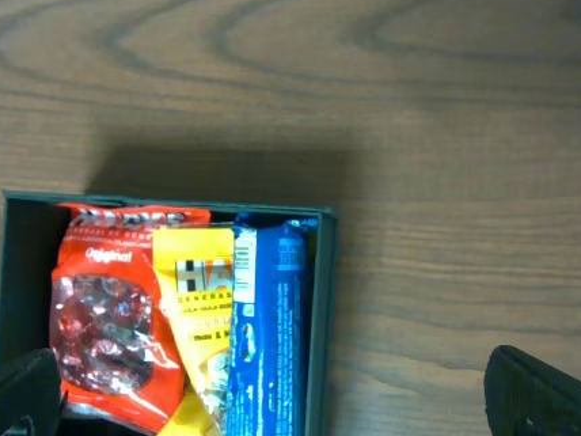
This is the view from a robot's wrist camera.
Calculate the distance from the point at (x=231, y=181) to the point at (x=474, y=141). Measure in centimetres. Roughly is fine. 17
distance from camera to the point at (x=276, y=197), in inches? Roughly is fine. 12
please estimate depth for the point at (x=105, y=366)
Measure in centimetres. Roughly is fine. 28
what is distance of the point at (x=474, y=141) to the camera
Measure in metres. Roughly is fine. 0.30
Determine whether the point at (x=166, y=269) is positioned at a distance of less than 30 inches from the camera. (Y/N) Y
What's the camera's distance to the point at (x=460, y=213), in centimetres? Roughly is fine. 30
